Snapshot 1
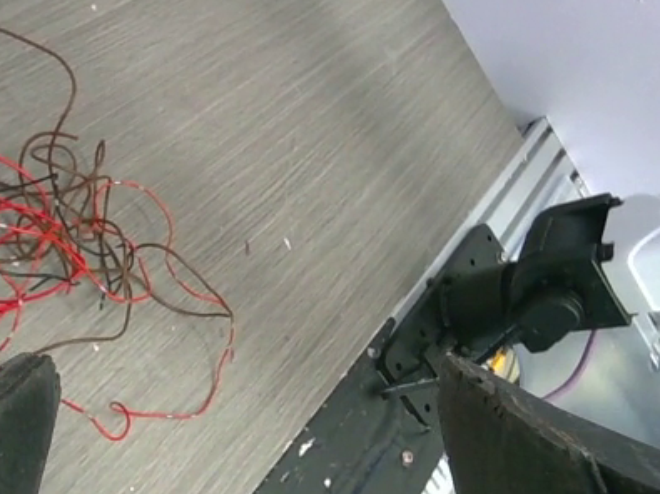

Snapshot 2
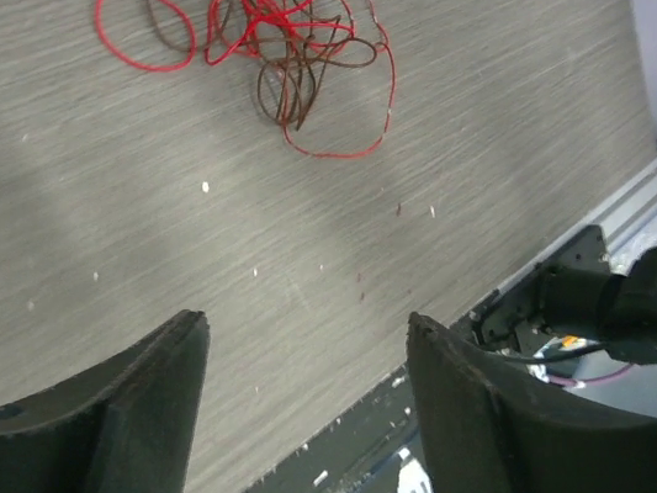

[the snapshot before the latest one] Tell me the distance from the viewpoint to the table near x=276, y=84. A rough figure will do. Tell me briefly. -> Somewhere near 0.49m.
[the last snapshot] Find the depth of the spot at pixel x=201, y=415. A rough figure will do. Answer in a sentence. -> The camera is 0.30m from the spot at pixel x=201, y=415.
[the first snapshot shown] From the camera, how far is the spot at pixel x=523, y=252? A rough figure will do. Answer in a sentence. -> It's roughly 0.47m from the lens.
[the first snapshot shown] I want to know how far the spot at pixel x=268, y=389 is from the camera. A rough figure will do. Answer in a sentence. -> The spot at pixel x=268, y=389 sits about 0.41m away.
